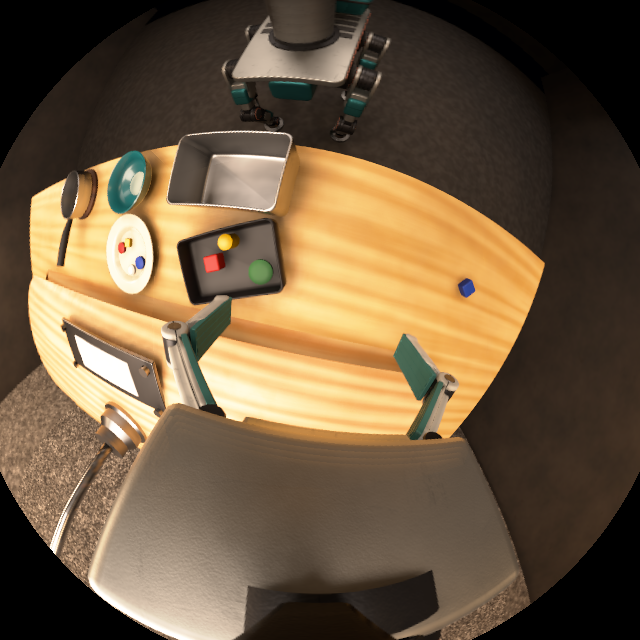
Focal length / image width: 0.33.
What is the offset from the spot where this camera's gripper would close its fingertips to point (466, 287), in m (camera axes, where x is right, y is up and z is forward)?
(0.238, 0.059, 0.112)

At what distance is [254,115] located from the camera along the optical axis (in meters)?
0.493

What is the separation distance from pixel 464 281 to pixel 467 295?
23mm

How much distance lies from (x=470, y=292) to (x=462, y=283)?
21mm

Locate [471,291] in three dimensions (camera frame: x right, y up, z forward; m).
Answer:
(0.249, 0.047, 0.287)

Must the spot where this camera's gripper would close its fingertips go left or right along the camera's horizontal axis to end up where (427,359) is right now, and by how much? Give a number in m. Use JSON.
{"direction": "right", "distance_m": 0.079}

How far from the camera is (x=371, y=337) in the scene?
1.118ft

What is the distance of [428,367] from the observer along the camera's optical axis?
129 mm

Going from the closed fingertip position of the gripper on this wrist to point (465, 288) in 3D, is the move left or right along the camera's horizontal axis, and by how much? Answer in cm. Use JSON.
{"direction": "right", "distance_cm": 23.6}

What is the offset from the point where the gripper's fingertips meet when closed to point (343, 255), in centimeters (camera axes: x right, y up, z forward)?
(3.5, 9.7, 11.6)

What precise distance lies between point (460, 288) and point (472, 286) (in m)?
0.022

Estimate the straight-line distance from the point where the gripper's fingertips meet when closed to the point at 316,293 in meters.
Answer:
0.146

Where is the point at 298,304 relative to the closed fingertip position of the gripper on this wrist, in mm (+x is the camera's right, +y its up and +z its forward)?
(-30, 30, 146)

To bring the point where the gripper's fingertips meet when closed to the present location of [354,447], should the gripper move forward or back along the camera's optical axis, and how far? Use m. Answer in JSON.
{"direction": "back", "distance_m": 0.124}

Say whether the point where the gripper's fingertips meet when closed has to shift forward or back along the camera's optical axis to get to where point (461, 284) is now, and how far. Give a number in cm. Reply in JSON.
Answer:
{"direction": "forward", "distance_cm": 11.9}

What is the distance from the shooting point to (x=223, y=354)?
26.1 cm

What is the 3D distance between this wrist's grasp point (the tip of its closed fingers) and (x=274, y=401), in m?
0.148

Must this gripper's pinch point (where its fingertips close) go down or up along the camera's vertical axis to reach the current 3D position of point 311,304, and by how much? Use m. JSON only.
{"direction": "up", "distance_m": 0.030}

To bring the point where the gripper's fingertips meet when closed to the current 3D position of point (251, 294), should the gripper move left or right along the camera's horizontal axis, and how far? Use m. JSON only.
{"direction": "left", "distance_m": 0.091}

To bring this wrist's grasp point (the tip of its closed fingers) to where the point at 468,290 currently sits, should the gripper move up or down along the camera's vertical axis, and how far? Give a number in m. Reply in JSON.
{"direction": "up", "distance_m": 0.055}
